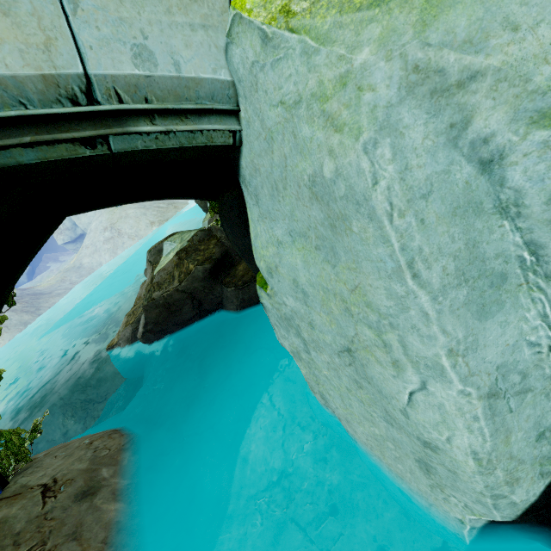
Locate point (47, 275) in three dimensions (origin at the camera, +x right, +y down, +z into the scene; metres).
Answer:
(-48.92, 0.09, 59.19)

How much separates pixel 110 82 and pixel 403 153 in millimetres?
1353

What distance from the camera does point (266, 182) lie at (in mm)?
1853

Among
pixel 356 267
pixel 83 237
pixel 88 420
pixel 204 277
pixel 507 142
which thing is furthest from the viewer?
pixel 83 237

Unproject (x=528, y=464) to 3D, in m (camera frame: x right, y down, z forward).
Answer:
(1.51, 1.13, 1.65)

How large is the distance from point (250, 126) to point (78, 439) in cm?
730

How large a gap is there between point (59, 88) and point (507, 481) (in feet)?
10.2

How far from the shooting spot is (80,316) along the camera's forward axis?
3159 centimetres

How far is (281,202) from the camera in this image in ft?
6.06

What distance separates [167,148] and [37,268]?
262 ft

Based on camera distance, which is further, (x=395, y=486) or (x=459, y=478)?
(x=395, y=486)

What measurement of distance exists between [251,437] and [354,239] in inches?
174

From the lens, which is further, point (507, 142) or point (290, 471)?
point (290, 471)

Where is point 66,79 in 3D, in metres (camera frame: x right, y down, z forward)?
(-0.91, -0.85, 1.20)

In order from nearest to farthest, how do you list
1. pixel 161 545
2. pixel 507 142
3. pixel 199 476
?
pixel 507 142, pixel 161 545, pixel 199 476

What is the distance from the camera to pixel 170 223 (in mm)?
46938

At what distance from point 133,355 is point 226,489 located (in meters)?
6.64

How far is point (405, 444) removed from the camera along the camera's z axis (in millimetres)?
2166

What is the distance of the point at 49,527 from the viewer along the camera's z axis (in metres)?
3.75

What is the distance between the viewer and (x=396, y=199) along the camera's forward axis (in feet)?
3.69

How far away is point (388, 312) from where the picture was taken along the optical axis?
4.72 feet

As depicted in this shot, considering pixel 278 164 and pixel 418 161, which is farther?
pixel 278 164

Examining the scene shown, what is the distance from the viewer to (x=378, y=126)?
1.05 metres
